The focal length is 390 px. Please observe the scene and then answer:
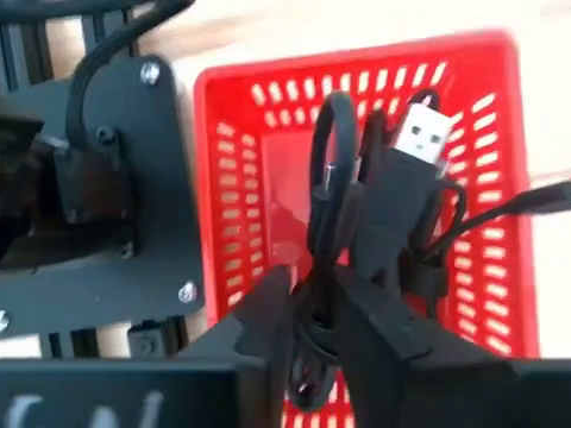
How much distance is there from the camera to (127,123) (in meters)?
0.186

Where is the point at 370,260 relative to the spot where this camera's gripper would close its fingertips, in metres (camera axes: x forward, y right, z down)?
(0.028, 0.023, -0.003)

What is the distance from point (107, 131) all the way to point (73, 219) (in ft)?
0.185

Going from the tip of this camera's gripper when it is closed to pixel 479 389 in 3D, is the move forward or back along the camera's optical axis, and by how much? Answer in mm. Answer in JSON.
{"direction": "back", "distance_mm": 68}

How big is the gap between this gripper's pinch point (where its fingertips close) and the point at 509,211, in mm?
73

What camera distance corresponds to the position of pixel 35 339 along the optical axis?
0.210m

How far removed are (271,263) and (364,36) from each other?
12.2 cm

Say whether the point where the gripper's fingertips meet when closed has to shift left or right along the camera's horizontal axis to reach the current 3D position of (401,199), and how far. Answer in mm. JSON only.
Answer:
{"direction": "right", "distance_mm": 34}

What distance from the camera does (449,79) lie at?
14.5 cm

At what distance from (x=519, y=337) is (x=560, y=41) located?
13.6cm

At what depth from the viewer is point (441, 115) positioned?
0.461ft

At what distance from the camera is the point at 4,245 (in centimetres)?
12.4

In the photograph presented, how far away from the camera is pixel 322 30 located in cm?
19.2

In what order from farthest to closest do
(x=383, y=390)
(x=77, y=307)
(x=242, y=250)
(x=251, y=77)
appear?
(x=77, y=307)
(x=242, y=250)
(x=251, y=77)
(x=383, y=390)

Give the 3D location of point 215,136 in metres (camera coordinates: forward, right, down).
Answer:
(0.153, -0.028, -0.031)

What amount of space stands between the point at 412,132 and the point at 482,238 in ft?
0.168

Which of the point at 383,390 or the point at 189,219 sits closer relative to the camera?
the point at 383,390

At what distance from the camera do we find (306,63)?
5.41 inches

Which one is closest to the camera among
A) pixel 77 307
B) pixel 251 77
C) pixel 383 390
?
pixel 383 390

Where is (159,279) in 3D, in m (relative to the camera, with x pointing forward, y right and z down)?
(0.186, -0.061, 0.032)

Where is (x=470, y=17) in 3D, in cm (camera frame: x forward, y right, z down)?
(18.2, 8.7, -9.2)

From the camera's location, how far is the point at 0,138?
107 millimetres

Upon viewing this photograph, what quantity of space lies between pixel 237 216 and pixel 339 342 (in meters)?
0.089

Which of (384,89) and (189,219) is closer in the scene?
(384,89)

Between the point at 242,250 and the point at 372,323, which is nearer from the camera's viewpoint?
the point at 372,323

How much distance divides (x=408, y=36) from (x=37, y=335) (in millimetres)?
250

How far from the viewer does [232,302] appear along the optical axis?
16.1cm
